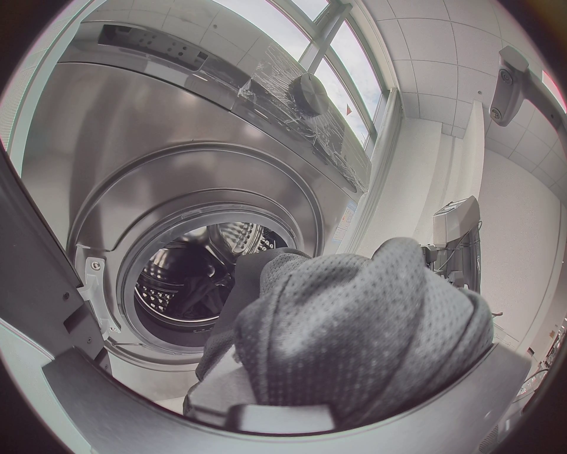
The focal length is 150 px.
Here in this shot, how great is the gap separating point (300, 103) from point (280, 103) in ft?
0.096

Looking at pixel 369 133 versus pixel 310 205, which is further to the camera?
pixel 369 133

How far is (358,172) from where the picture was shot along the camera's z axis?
1.014ft

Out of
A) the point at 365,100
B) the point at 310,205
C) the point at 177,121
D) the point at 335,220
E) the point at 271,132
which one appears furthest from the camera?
the point at 365,100

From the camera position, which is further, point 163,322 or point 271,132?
point 163,322

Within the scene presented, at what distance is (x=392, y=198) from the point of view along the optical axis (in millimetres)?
2007

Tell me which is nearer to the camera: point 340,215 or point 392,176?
point 340,215

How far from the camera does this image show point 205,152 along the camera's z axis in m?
0.133

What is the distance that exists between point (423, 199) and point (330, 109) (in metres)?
2.442

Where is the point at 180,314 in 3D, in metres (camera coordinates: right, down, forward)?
(-0.243, 0.208, 0.291)

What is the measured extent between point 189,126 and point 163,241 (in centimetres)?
11.8

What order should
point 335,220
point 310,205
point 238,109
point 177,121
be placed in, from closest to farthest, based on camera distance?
point 177,121 < point 238,109 < point 310,205 < point 335,220

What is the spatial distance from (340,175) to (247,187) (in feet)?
0.599

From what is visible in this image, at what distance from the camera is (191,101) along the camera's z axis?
0.328 ft

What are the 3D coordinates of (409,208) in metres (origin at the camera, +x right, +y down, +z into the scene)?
(1.829, -0.267, 1.838)

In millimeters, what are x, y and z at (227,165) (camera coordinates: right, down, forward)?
(-61, -66, 154)

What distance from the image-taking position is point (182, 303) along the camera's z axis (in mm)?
317

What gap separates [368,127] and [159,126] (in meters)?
2.367

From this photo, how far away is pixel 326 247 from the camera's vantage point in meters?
0.358

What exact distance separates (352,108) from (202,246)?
198.2cm

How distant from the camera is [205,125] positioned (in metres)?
0.118

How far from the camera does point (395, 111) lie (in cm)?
156.6

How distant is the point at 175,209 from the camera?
0.458ft
